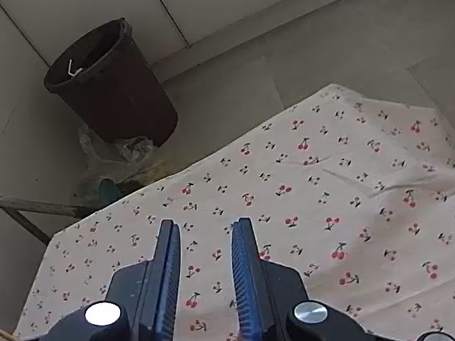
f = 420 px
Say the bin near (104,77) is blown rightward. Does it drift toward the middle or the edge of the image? the middle
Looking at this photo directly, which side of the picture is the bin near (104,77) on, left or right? left
